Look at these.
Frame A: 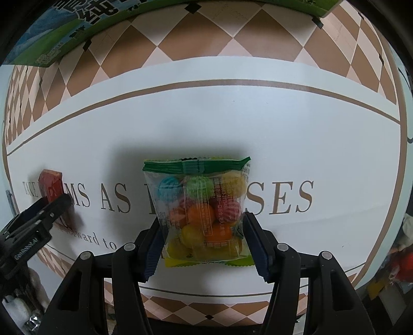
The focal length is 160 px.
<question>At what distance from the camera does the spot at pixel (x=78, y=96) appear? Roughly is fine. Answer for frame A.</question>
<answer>The range from the camera to the spot at pixel (x=78, y=96) is 97 millimeters.</answer>
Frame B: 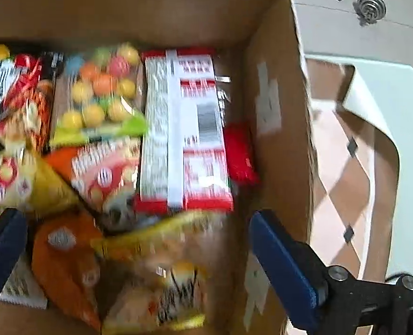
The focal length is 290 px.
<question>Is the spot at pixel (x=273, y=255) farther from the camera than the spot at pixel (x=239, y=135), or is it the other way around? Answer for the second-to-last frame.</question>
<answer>Of the two, the spot at pixel (x=273, y=255) and the spot at pixel (x=239, y=135), the farther is the spot at pixel (x=239, y=135).</answer>
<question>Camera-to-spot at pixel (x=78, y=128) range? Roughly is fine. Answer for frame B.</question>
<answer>From the lens, the spot at pixel (x=78, y=128) is about 195 millimeters away.</answer>
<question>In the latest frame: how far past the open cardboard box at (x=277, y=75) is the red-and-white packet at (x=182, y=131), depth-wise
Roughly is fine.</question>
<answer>The additional distance from the camera to the red-and-white packet at (x=182, y=131), beyond the open cardboard box at (x=277, y=75), is 29 millimeters.</answer>
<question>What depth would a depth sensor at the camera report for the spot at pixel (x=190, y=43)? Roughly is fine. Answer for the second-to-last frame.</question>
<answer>Looking through the camera, the spot at pixel (x=190, y=43) is about 80 millimeters away.</answer>
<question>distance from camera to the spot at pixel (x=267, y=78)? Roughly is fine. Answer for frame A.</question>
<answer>The spot at pixel (x=267, y=78) appears at a camera distance of 82 millimeters.</answer>
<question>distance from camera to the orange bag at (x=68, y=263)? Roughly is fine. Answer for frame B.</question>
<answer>The photo places the orange bag at (x=68, y=263) at a depth of 179 millimeters.</answer>
